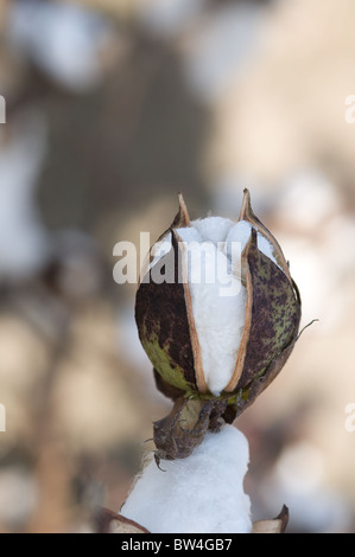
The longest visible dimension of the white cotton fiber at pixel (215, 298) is 43 mm.
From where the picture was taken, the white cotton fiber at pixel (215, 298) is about 227 mm away.
